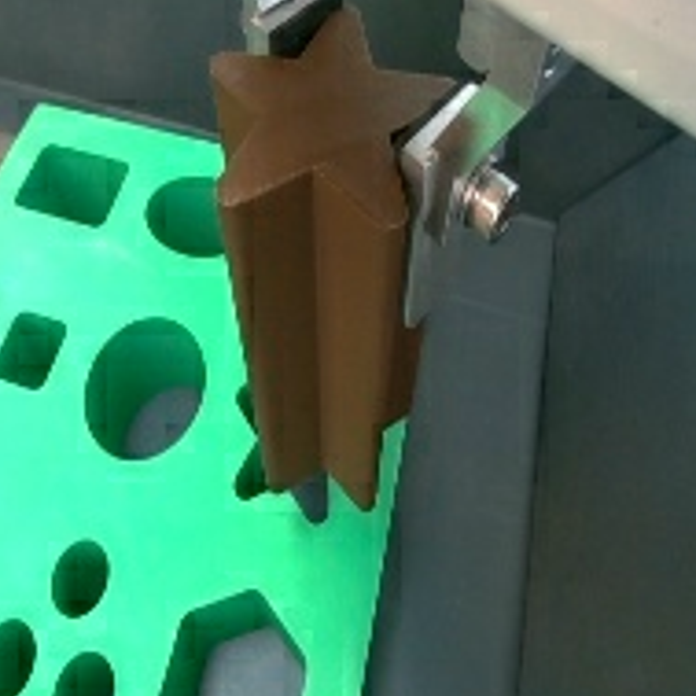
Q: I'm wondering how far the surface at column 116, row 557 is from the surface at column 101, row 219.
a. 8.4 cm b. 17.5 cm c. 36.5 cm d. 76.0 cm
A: b
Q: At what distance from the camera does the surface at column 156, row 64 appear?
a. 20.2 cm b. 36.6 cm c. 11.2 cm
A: b
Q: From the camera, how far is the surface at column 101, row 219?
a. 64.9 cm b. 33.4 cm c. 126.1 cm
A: b
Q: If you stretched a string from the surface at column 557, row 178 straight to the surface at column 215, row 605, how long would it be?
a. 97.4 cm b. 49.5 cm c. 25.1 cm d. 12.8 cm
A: c
